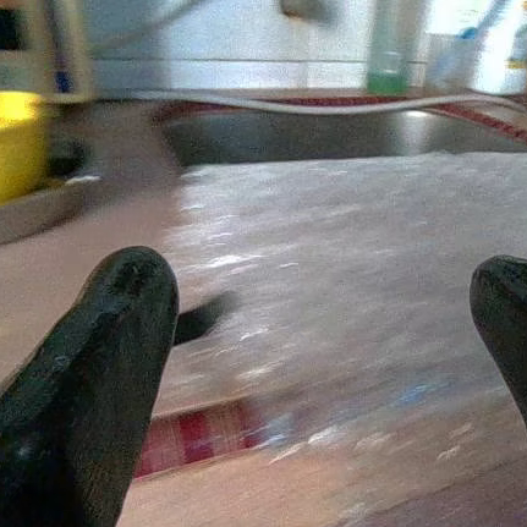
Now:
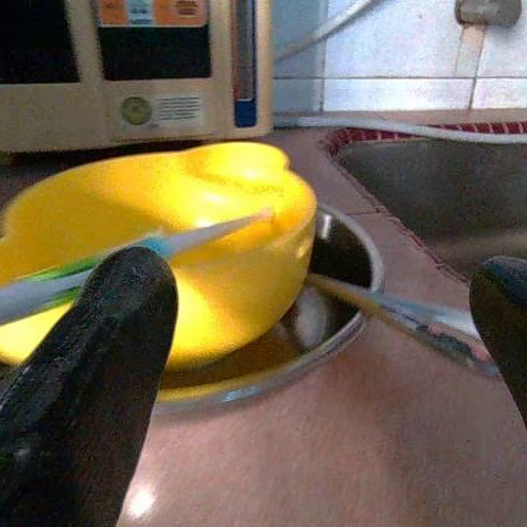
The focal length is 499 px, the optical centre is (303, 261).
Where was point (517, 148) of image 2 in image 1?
[332, 118]
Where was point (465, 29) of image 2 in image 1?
[290, 20]
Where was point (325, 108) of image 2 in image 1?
[168, 85]
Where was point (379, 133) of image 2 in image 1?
[208, 106]
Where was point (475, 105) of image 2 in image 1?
[307, 85]
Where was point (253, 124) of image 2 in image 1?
[71, 91]
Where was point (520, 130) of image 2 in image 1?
[336, 104]
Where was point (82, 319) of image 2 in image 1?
on the gripper
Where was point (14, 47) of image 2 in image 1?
out of view
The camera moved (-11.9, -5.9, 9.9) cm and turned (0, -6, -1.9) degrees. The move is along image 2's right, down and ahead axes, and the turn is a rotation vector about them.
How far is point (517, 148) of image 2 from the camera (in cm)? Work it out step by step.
In image 1: (332, 118)
Lens distortion: small
Corrected for the turn = (332, 118) rotated by (0, 6, 1.9) degrees = (390, 118)
Disparity in x = 390 − 517 = -127 px
Pixels from centre = 390 − 303 = 87 px
Depth = (focal length × move right − pixels from centre × move ahead) / disparity = (499 × (-11.9) − 87 × 9.9) / (-127) = (-5938.1 − 861.3) / (-127) = -6799.4 / (-127) = 53.5 cm
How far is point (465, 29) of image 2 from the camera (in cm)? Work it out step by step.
In image 1: (290, 20)
Lens distortion: small
Corrected for the turn = (290, 20) rotated by (0, 6, 1.9) degrees = (350, 20)
Disparity in x = 350 − 465 = -115 px
Pixels from centre = 350 − 303 = 47 px
Depth = (focal length × move right − pixels from centre × move ahead) / disparity = (499 × (-11.9) − 47 × 9.9) / (-115) = (-5938.1 − 465.3) / (-115) = -6403.4 / (-115) = 55.7 cm
